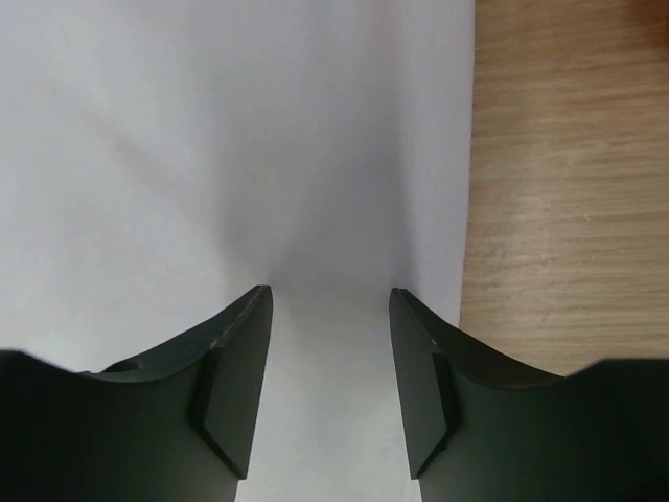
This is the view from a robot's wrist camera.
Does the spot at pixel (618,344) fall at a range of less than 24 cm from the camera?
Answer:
yes
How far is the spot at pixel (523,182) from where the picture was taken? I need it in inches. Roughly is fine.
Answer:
I'd estimate 5 in.
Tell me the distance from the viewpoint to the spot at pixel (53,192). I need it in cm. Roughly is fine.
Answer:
Roughly 16 cm from the viewpoint.
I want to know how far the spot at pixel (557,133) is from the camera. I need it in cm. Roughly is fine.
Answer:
The spot at pixel (557,133) sits about 13 cm away.
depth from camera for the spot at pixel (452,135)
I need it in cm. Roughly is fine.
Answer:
Close to 13 cm.
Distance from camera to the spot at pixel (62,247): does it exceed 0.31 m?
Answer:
no
